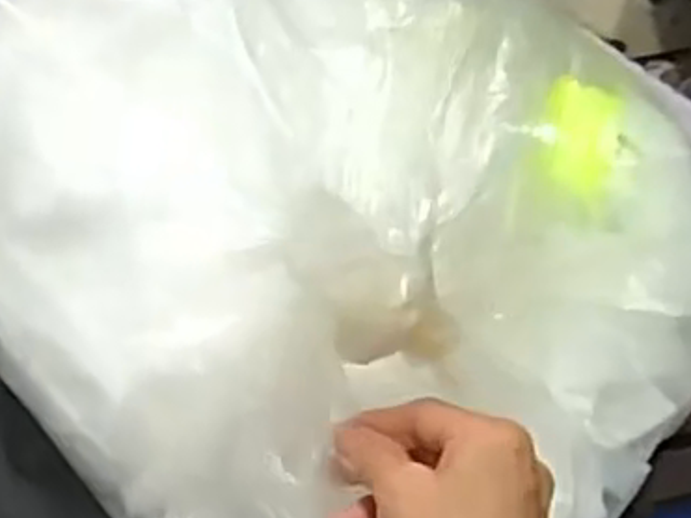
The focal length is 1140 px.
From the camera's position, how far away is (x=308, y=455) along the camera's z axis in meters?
0.498

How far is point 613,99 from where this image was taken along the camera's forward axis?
1.996 feet

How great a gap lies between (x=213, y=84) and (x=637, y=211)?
20.6 centimetres

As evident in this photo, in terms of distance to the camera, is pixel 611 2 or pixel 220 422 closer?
pixel 220 422

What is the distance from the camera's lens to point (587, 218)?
1.793 feet

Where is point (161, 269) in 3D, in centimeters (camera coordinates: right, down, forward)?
(-7.9, 0.5, 48.5)

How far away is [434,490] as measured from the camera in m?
0.418

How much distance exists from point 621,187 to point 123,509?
27.2 cm

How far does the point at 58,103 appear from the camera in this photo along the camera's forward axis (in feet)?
1.630

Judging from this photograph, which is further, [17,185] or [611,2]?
[611,2]

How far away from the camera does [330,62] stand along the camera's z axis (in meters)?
0.524

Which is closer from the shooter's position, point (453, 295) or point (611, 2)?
point (453, 295)

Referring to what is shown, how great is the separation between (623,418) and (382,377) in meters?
0.108

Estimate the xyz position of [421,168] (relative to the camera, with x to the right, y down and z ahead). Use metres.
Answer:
(0.029, -0.037, 0.471)

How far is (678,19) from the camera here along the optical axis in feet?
3.311

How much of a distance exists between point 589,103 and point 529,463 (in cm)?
22.7

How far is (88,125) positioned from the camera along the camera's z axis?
49.1 centimetres

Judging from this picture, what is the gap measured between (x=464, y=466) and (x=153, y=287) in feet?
0.488

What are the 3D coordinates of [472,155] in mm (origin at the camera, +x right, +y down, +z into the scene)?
(50, -43, 485)

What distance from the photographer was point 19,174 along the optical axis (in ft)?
1.598

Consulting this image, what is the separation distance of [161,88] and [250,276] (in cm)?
9.2
